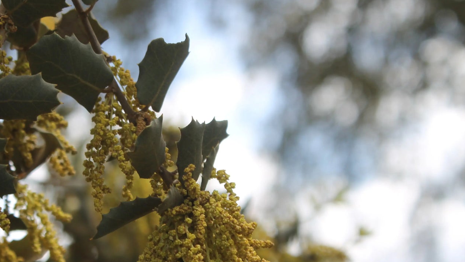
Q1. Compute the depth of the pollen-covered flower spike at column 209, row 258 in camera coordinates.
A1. 24cm

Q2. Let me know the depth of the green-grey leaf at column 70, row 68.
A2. 25cm

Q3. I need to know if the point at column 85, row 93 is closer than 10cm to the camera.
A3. no

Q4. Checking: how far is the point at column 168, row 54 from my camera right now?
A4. 26cm

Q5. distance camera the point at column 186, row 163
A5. 25cm

